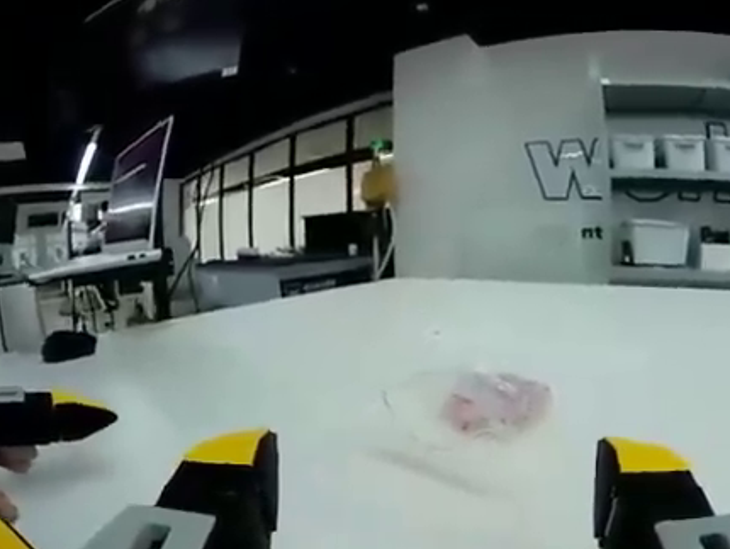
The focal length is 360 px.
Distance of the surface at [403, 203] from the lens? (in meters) 3.236 m
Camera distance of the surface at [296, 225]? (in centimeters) 497.5 cm
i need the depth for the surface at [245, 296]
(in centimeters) 248.2 cm
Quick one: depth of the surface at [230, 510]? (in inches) 2.9 in
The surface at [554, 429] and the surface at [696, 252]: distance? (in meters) 2.592 m
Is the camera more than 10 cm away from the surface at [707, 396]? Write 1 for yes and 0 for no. 1
